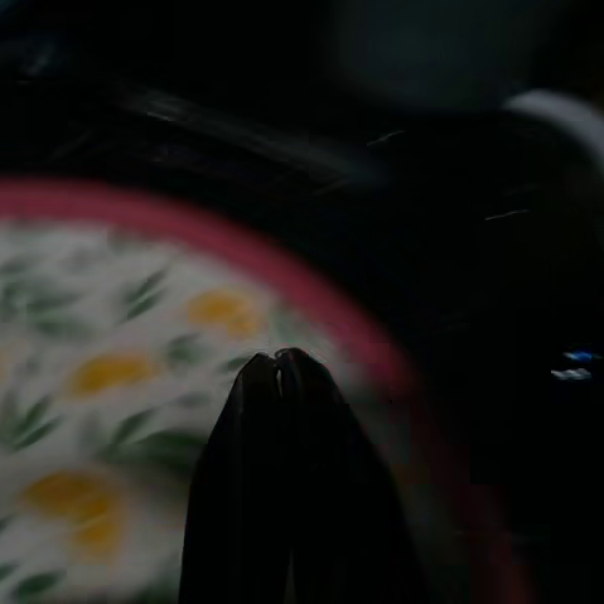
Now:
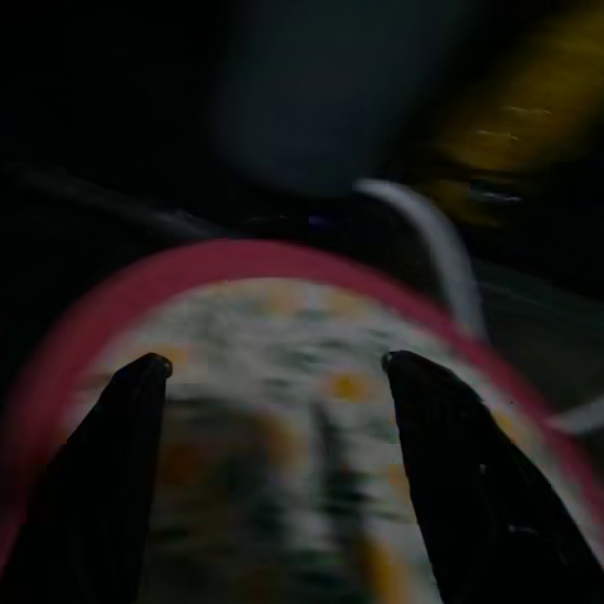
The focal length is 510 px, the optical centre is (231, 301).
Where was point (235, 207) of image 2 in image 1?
[349, 133]
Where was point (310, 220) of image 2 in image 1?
[437, 144]
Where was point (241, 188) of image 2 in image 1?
[358, 115]
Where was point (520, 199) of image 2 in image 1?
out of view
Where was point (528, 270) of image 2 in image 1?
out of view
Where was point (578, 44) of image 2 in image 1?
out of view
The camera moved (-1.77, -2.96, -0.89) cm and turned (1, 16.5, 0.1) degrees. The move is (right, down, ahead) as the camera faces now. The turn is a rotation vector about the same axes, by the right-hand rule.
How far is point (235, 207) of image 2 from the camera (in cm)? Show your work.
Same point in image 1: (349, 133)
Lens distortion: small
With the camera's turn undone = (349, 133) rotated by (-1, -16.5, -0.1) degrees = (200, 147)
Disparity in y = 147 - 207 = -60 px
Pixels from centre = 147 - 301 = -154 px
Depth = (focal length * move down - pixels from centre * move ahead) / disparity = (510 * (-2.96) - (-154) * (-0.89)) / (-60) = (-1509.6 - 137.06) / (-60) = -1646.66 / (-60) = 27.4 cm
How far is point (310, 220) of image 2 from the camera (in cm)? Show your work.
Same point in image 1: (437, 144)
Lens distortion: small
With the camera's turn undone = (437, 144) rotated by (-1, -16.5, -0.1) degrees = (279, 164)
Disparity in y = 164 - 220 = -56 px
Pixels from centre = 164 - 301 = -137 px
Depth = (focal length * move down - pixels from centre * move ahead) / disparity = (510 * (-2.96) - (-137) * (-0.89)) / (-56) = (-1509.6 - 121.93) / (-56) = -1631.53 / (-56) = 29.1 cm
